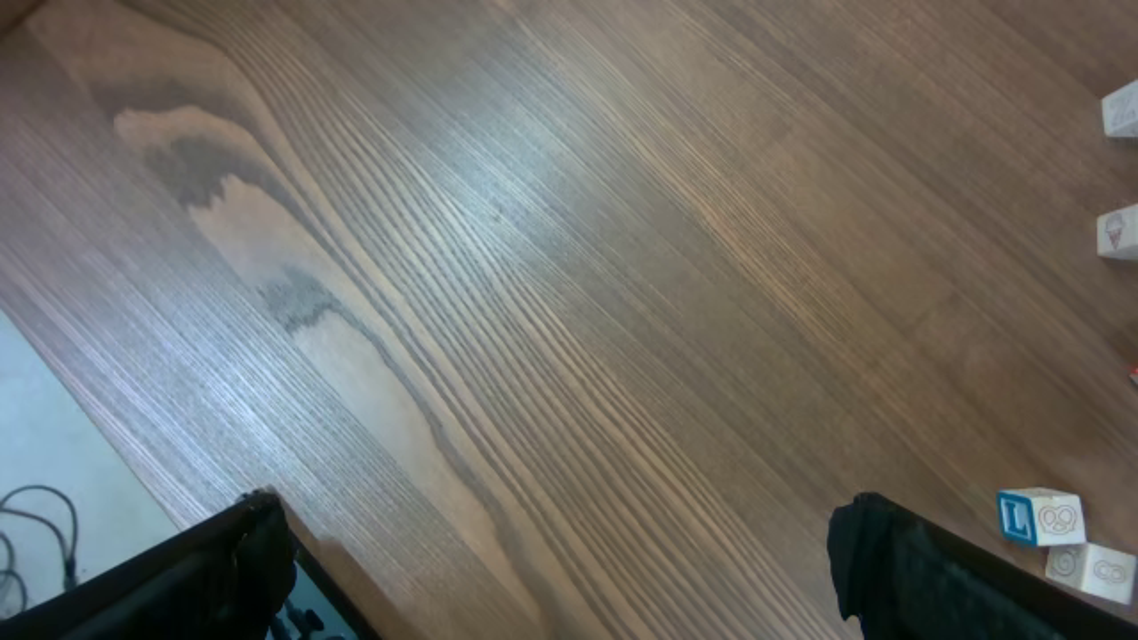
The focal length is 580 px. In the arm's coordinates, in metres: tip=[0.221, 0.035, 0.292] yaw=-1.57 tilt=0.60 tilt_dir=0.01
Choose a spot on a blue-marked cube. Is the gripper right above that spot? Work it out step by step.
Blue-marked cube: at (1042, 516)
Where the gripper would land: (570, 433)
Gap right in the picture ≈ 0.298 m
Gap up in the picture ≈ -0.047 m
Picture right, in the arm's axes = (cos(yaw), sin(yaw)) = (cos(-1.57), sin(-1.57)) = (0.001, -1.000)
Picture up, in the arm's axes = (-sin(yaw), cos(yaw)) = (1.000, 0.001)
Move = gap right * picture right + gap up * picture up = 0.298 * (0.001, -1.000) + (-0.047) * (1.000, 0.001) = (-0.047, -0.298) m
Target = tip + move = (0.221, 0.035) + (-0.047, -0.298) = (0.174, -0.263) m
Length of the move = sqrt((-0.047)^2 + (-0.298)^2) = 0.302 m
Lined up (within 0.02 m)? 0.302 >= 0.02, so no
